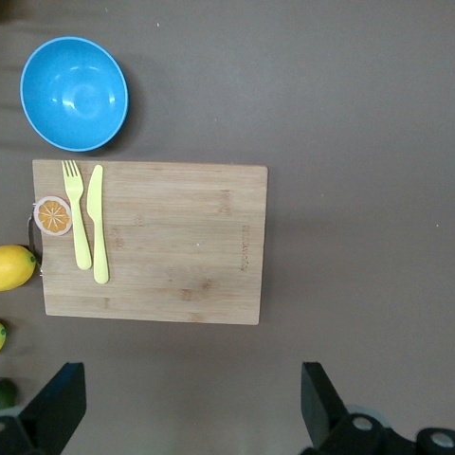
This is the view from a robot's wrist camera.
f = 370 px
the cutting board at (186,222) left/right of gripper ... left
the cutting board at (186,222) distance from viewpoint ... 531mm
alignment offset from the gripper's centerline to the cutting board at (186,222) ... left by 35mm; up by 43mm
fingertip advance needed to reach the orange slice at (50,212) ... 372mm
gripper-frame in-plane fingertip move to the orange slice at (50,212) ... left by 232mm; up by 57mm
